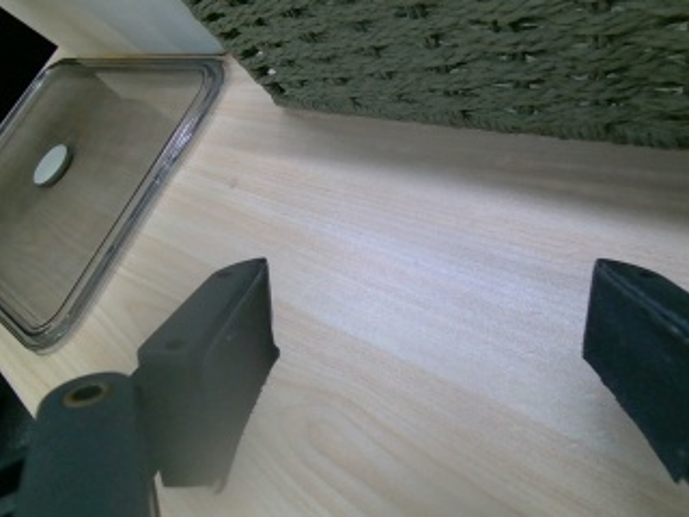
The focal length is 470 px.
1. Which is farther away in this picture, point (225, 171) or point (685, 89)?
Point (225, 171)
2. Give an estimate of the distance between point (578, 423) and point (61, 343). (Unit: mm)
261mm
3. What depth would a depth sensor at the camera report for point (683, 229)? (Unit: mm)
122mm
